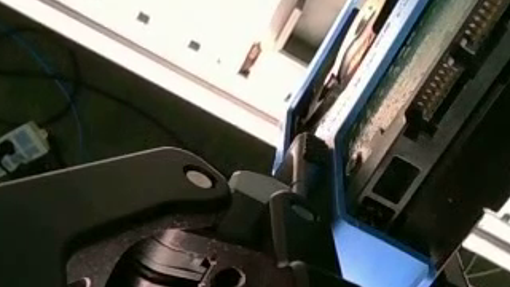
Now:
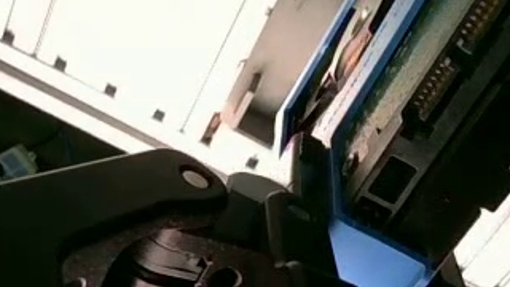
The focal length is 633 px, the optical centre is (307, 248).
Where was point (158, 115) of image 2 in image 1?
[193, 46]
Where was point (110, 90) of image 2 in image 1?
[143, 18]
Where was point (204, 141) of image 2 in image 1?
[242, 73]
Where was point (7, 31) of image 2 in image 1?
out of view
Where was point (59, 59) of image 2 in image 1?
out of view
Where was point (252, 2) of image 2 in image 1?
out of view
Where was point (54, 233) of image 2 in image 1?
on the gripper
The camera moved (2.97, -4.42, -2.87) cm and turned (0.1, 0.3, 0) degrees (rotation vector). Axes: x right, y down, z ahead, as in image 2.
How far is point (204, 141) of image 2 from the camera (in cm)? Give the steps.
Match in image 1: (242, 73)
Lens distortion: small
Without the rotation = (242, 73) rotated by (-0.1, -0.3, 0) degrees = (239, 74)
Shift in y = 74 - 141 = -67 px
Pixels from centre = 74 - 248 = -174 px
Depth = (focal length * move down - pixels from centre * move ahead) / shift = (633 * (-4.42) - (-174) * (-2.87)) / (-67) = (-2797.86 - 499.38) / (-67) = -3297.24 / (-67) = 49.2 cm
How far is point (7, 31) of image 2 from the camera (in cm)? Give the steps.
Match in image 1: out of view, so can't triangulate
Estimated depth ~ 45.6 cm
